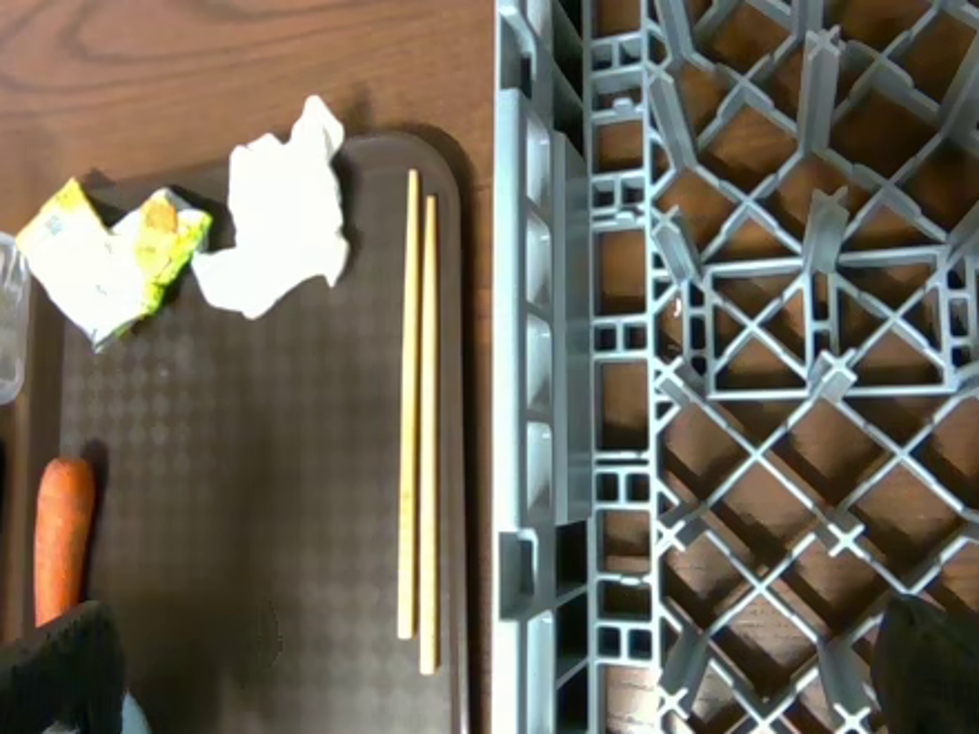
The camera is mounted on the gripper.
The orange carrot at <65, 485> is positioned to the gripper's left.
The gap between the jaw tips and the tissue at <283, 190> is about 342 millimetres.
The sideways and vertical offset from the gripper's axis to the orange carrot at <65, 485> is 261 millimetres to the left and 151 millimetres down.
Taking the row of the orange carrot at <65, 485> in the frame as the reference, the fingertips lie below it.
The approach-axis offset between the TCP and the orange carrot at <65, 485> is 287 millimetres.
